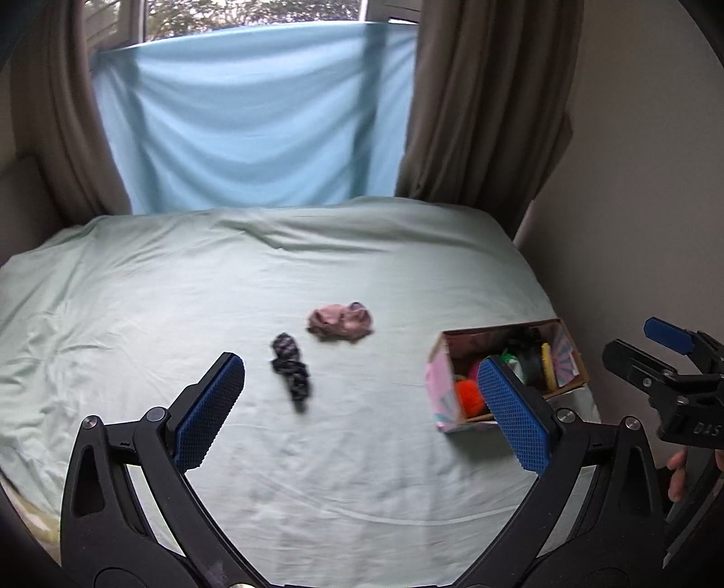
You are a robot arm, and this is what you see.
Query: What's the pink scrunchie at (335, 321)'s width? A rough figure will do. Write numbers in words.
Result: seven centimetres
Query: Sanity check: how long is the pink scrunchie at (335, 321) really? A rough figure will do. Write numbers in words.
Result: thirteen centimetres
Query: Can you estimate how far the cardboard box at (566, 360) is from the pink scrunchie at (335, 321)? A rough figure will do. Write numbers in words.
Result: fifty-two centimetres
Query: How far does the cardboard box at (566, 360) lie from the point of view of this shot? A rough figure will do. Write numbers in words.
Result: forty-seven centimetres
